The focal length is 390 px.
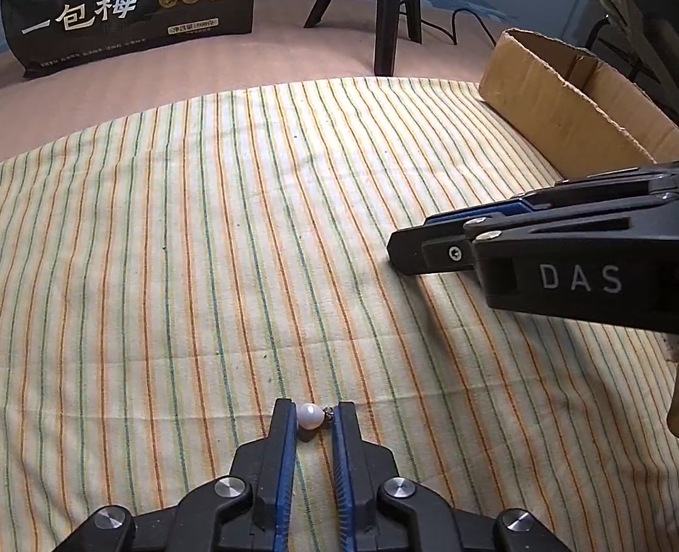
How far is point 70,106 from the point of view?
21.7cm

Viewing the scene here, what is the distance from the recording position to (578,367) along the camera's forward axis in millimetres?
148

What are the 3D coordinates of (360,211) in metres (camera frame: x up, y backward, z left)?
(0.030, -0.179, -0.010)

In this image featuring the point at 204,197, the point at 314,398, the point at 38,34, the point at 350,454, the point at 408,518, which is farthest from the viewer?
the point at 38,34

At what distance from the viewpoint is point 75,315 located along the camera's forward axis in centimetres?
12.7

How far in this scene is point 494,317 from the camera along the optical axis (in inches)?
6.13

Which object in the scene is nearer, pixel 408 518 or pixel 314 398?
pixel 408 518

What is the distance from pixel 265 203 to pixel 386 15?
0.696 ft

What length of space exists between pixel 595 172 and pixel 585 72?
0.633 ft

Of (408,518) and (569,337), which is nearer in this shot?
(408,518)

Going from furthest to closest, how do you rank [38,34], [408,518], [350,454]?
[38,34]
[350,454]
[408,518]

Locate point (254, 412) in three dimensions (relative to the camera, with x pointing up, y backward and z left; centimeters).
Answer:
(-4.5, -12.0, 2.8)

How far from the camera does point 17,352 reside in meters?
0.113

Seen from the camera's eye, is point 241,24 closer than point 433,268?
No

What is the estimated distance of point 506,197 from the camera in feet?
0.670

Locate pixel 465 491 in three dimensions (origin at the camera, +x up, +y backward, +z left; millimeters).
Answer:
(-72, -113, -45)

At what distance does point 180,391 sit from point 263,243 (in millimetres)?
70

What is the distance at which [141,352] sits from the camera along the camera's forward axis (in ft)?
0.408

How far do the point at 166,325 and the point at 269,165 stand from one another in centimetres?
9.8

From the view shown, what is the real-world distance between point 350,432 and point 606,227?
81 mm

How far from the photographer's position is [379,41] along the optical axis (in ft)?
0.907

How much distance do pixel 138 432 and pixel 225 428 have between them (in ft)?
0.099

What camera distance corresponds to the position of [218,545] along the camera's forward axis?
55mm
